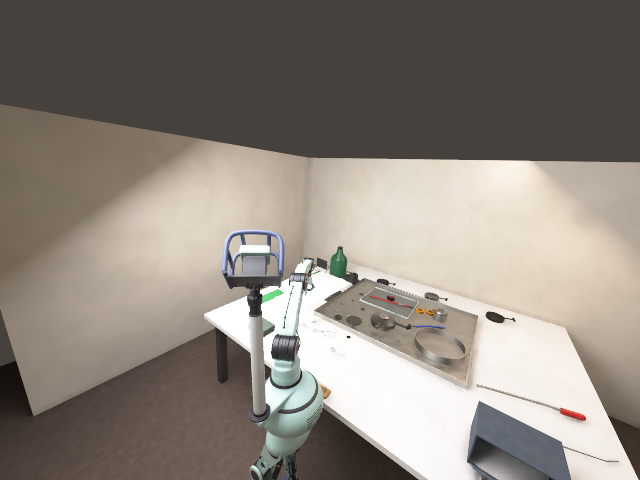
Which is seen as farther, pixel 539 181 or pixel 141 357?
pixel 141 357

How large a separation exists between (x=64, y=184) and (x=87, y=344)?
1.366 meters

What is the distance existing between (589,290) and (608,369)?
0.764 m

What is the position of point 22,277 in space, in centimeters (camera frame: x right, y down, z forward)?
(-212.6, 26.8, 168.3)

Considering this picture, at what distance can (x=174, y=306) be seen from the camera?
2.596 metres

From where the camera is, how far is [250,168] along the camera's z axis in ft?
9.867

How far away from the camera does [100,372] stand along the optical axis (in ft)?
7.136

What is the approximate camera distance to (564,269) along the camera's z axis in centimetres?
226.4

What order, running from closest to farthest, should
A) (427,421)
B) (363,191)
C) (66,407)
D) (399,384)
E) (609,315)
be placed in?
(427,421)
(399,384)
(66,407)
(609,315)
(363,191)

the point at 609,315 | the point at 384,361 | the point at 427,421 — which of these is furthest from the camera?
the point at 609,315

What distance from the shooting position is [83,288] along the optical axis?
195.8 centimetres

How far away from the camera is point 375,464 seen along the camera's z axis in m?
1.726

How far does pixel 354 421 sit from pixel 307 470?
0.801 m

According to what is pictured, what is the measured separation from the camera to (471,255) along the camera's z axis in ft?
8.873

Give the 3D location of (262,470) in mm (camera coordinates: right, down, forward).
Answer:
(-312, 1252, 1279)

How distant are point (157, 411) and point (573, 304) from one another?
3910mm

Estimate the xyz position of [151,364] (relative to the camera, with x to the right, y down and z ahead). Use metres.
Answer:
(-1.754, 1.296, 2.451)

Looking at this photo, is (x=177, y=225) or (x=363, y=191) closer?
(x=177, y=225)

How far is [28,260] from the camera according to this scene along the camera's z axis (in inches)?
66.48

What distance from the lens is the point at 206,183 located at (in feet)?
8.520

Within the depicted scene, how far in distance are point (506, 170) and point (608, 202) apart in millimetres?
794

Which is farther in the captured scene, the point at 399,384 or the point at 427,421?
the point at 399,384

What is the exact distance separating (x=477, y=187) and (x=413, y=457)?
2.506 metres
